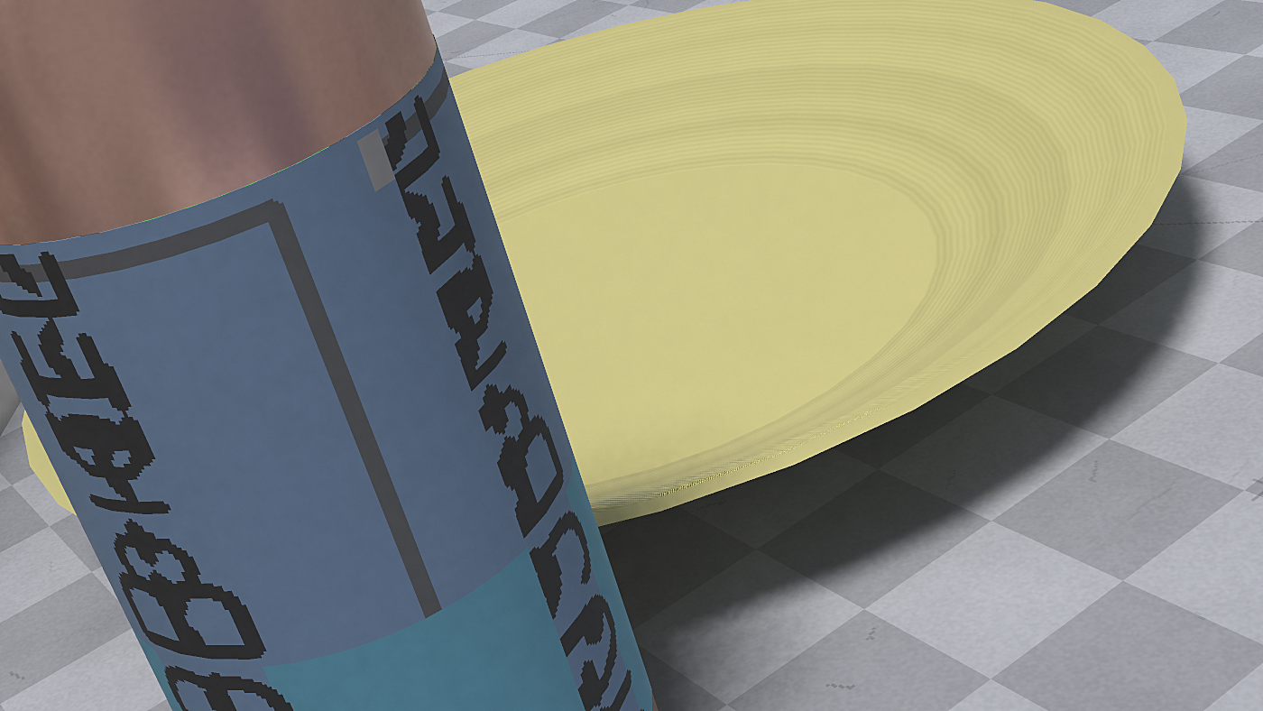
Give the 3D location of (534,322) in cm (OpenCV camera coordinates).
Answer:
(-1.7, -0.6, 32.9)

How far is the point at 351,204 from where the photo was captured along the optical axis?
160mm

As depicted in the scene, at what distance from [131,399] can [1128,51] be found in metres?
0.207

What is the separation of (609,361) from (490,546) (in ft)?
0.433

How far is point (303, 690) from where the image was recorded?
17.6cm

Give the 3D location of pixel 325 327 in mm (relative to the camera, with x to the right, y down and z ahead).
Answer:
(-27, -2, 161)

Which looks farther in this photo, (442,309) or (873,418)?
(873,418)

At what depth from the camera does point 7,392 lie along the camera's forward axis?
1.199ft

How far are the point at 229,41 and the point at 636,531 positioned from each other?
0.133 m

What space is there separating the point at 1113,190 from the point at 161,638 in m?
0.164

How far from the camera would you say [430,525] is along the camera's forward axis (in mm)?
172

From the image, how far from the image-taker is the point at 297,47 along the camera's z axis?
153mm

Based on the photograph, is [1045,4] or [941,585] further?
[1045,4]

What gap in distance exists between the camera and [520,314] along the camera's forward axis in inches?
7.24

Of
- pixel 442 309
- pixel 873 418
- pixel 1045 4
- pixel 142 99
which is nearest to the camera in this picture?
pixel 142 99

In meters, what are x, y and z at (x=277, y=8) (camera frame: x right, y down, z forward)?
(-0.029, -0.029, 0.151)

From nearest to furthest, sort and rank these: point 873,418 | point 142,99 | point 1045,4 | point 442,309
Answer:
1. point 142,99
2. point 442,309
3. point 873,418
4. point 1045,4

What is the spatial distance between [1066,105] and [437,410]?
0.181m

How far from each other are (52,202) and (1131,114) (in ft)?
0.642

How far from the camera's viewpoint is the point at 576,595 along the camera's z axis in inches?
7.44

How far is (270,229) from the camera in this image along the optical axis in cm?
15.6

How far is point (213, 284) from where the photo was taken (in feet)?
0.513

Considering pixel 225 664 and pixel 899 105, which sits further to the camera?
pixel 899 105
